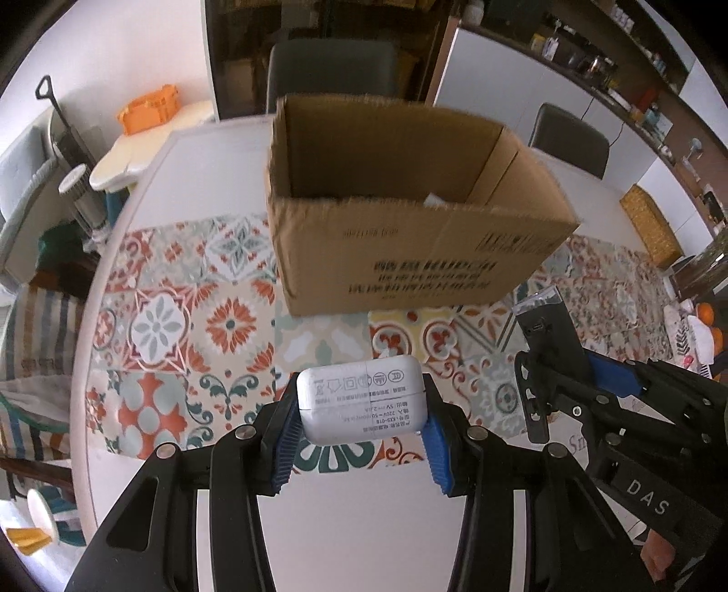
Camera-to-pixel [229, 251] range?
29.1 centimetres

Say the depth of pixel [488, 383].
26.1 centimetres

Can you measure pixel [551, 399] to pixel [295, 229]?
16.1 centimetres

Looking at this photo, what's the depth of pixel [550, 304]?
12.2 centimetres

Depth estimate for pixel [295, 229], please.
14.8 centimetres

Which has the larger distance to the camera, pixel [560, 414] or pixel [205, 223]?
pixel [205, 223]

